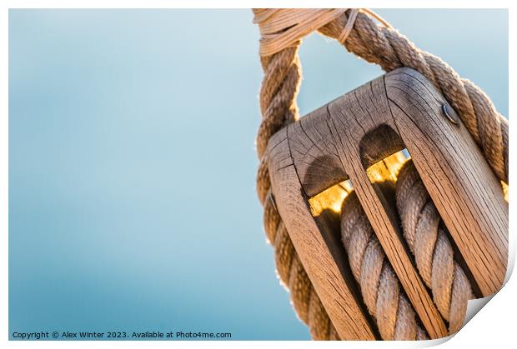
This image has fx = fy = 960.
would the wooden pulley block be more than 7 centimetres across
Yes
